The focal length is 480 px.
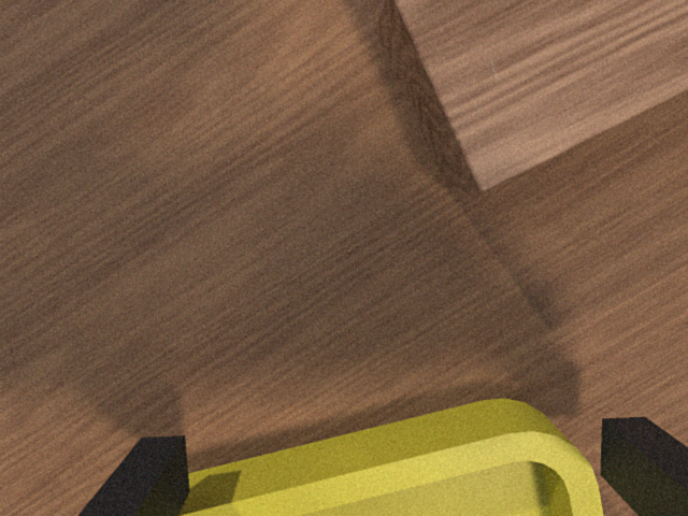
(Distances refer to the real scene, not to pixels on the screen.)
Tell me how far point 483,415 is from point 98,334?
0.09m

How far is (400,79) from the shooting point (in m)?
0.11

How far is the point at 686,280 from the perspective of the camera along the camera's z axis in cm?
11.9

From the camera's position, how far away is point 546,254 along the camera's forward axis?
116mm

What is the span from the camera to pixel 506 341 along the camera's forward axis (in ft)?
0.39

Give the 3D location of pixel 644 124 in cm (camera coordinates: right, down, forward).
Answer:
(7.1, -3.2, 11.3)

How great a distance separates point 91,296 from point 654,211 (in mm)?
136

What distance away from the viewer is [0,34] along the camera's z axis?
104mm

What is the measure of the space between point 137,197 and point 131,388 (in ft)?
0.15

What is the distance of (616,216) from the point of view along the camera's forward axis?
0.12 meters

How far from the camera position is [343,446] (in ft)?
0.38

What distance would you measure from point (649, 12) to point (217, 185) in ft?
0.30

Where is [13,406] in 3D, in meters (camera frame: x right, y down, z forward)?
(-0.080, 0.036, 0.116)

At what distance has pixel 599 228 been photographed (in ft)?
0.38
